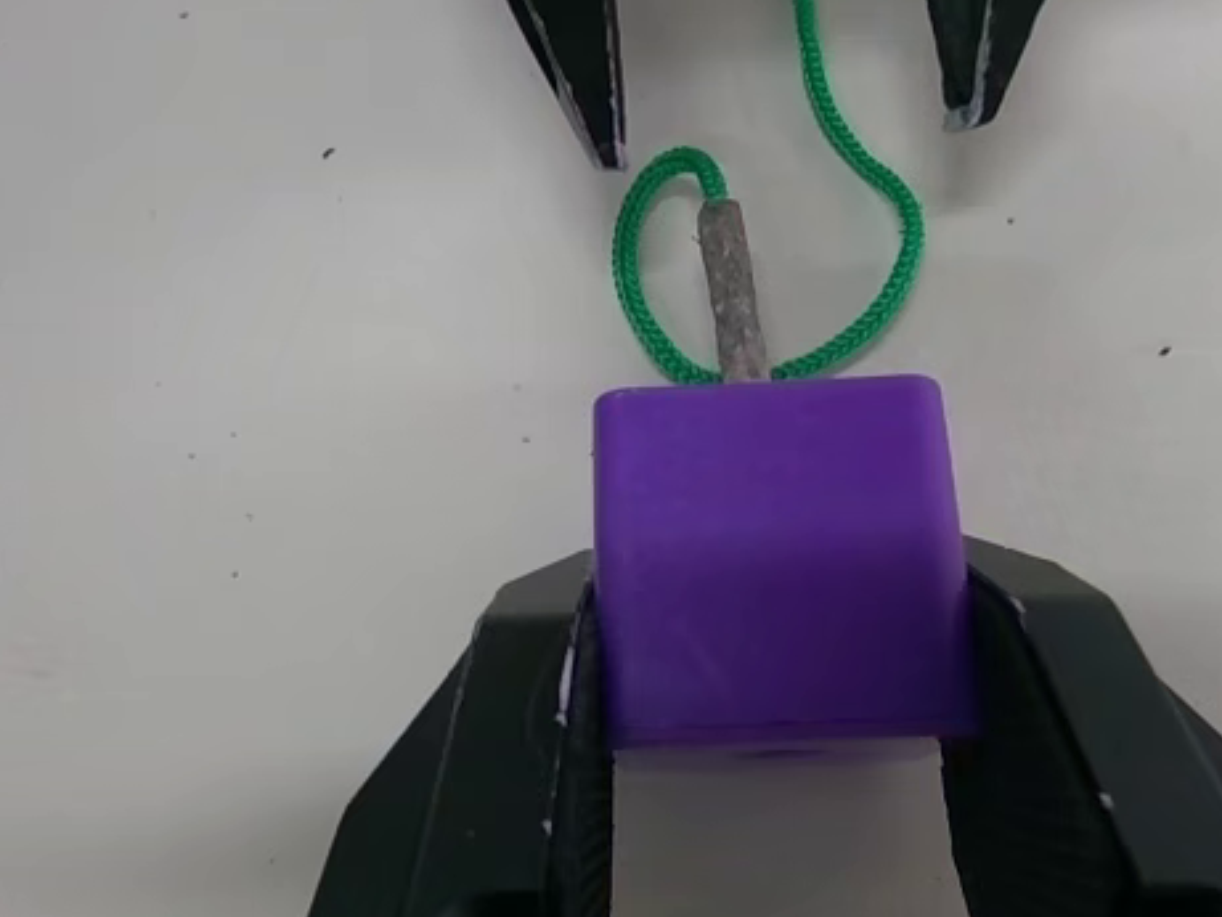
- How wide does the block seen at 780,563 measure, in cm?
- Probably around 2.8 centimetres.
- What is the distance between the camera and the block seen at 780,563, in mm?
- The camera is 80 millimetres from the block seen at 780,563.
